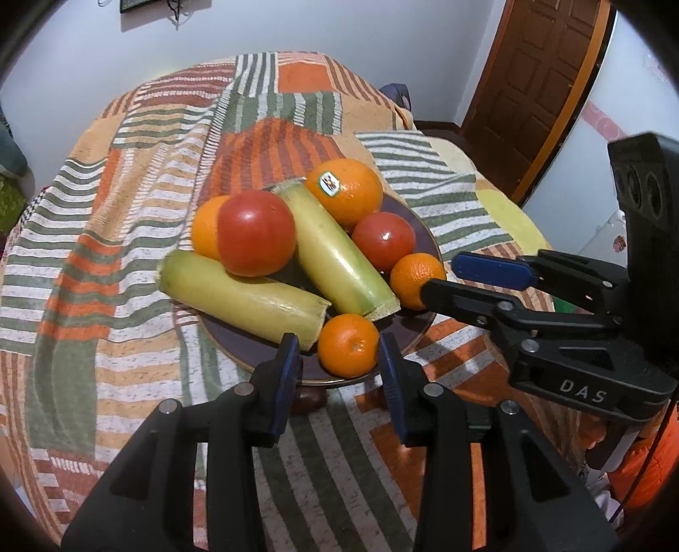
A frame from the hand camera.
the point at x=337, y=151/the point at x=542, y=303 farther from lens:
point at x=337, y=151
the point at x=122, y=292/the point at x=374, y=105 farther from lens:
point at x=374, y=105
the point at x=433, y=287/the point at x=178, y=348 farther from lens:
point at x=178, y=348
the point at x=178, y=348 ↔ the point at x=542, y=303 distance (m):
0.333
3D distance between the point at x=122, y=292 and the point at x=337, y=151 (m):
0.287
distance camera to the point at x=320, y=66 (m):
0.468
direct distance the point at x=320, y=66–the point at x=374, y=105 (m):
0.197
